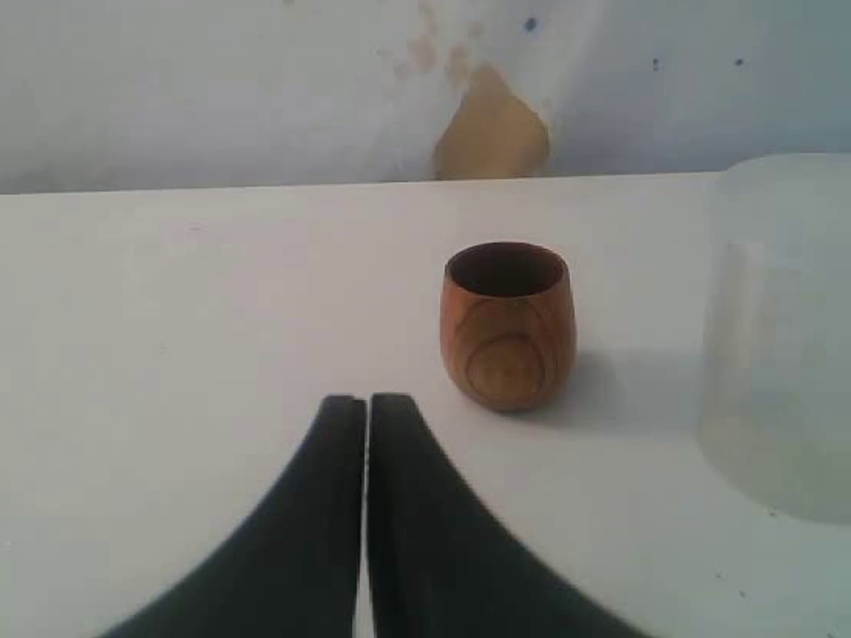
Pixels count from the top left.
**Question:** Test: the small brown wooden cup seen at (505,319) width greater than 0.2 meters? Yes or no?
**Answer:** no

